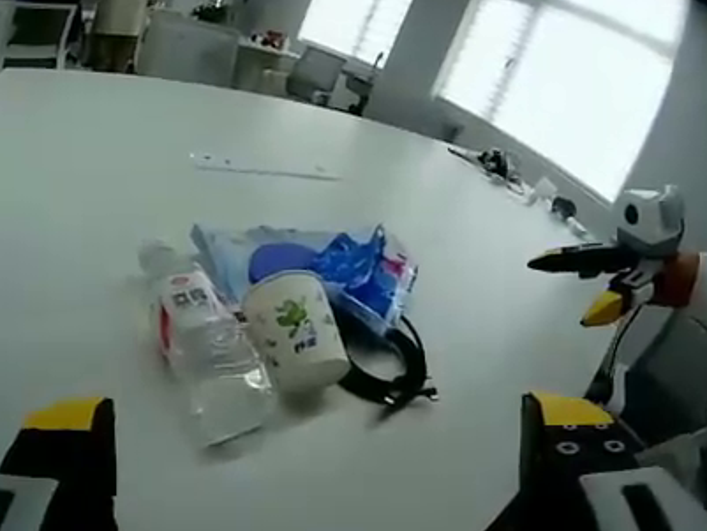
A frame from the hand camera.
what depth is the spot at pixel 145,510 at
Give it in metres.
About 0.155 m.
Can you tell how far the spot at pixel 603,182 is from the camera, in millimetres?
Maybe 2005 mm.
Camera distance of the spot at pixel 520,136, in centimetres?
Estimated at 240.7 cm.
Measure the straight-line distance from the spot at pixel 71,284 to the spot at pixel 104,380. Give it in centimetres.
It comes to 10.3 cm.
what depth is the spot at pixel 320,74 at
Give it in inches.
Close to 116.3 in.
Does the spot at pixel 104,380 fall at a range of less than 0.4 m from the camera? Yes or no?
yes
